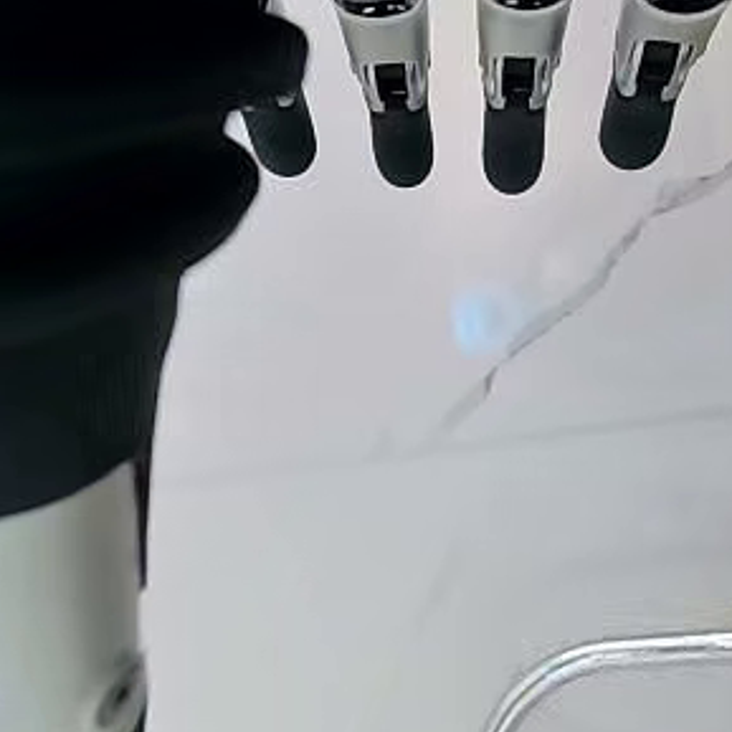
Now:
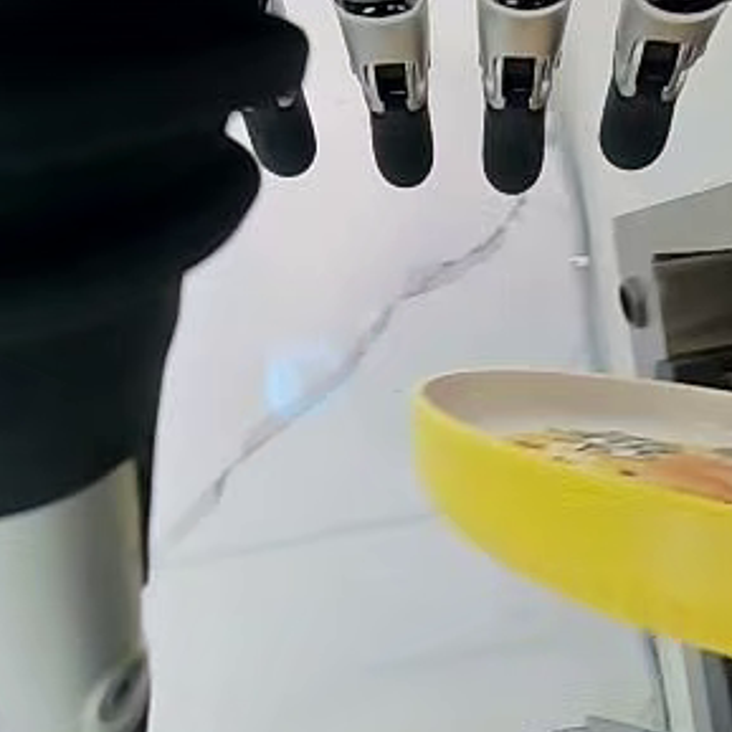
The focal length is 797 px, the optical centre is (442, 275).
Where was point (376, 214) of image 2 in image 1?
hidden
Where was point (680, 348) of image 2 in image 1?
out of view
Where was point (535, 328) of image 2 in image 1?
out of view
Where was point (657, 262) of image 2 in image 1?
out of view
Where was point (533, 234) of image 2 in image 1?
out of view
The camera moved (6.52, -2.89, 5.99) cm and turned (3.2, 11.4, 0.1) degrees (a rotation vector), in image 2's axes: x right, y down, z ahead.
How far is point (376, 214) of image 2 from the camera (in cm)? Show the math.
Match in image 1: hidden, so can't triangulate
Depth ≈ 55.7 cm
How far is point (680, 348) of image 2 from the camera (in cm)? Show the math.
Match in image 1: out of view, so can't triangulate
Depth ≈ 39.9 cm
